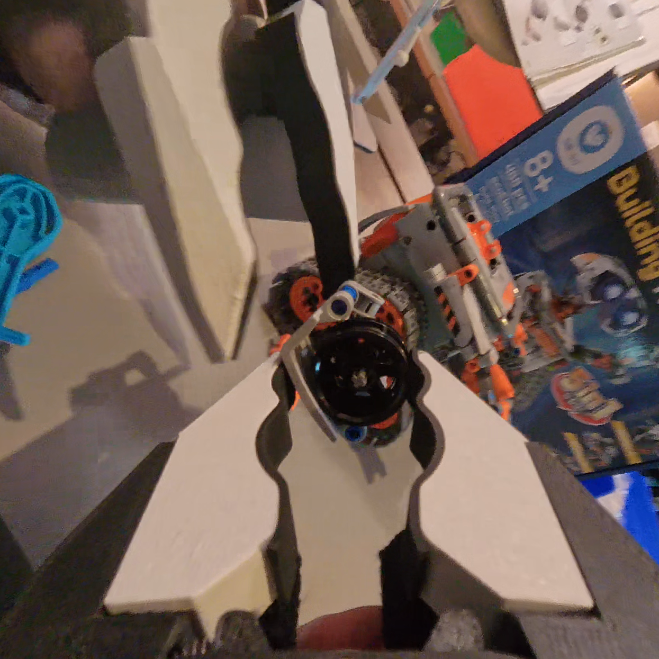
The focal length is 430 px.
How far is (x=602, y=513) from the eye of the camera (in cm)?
7.0

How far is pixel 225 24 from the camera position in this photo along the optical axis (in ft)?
0.366

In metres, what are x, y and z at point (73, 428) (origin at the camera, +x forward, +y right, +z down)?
(0.162, -0.095, 0.039)

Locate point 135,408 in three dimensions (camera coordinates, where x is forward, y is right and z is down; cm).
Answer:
(18.3, -8.2, 3.6)

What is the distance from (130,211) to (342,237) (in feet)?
0.416

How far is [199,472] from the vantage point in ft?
0.269

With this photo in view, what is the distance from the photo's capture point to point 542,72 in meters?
0.372

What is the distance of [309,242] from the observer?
0.350 m

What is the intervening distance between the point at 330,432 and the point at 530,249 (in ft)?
1.105

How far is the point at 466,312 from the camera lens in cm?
23.4

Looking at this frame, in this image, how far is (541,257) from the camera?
39.0cm

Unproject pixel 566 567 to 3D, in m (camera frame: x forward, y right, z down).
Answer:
(0.060, 0.037, 0.038)

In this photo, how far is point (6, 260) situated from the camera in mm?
166

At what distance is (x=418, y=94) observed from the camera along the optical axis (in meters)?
1.928

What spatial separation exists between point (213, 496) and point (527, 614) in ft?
0.180
